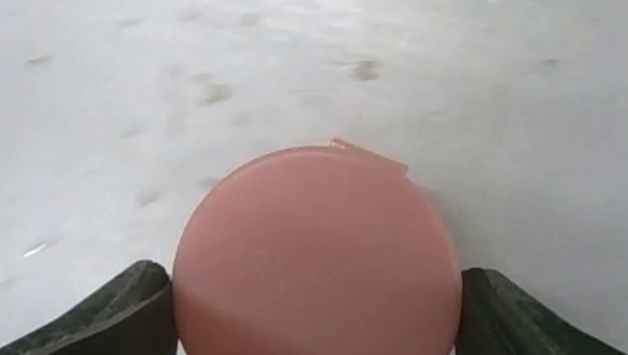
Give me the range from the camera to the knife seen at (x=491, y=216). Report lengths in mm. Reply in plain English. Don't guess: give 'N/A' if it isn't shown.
N/A
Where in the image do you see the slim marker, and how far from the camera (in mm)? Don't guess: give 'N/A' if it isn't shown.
N/A
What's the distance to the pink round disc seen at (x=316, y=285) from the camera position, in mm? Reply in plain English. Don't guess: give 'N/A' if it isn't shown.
It's 130 mm away.
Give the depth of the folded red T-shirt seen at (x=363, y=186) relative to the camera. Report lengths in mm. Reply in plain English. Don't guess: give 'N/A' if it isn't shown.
N/A
